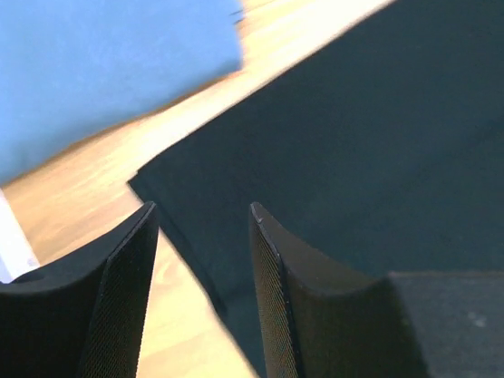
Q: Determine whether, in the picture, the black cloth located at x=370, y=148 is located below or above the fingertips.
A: above
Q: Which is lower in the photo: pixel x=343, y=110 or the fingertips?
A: the fingertips
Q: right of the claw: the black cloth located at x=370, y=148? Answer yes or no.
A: yes
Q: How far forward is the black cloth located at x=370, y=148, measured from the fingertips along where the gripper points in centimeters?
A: 11.2 cm
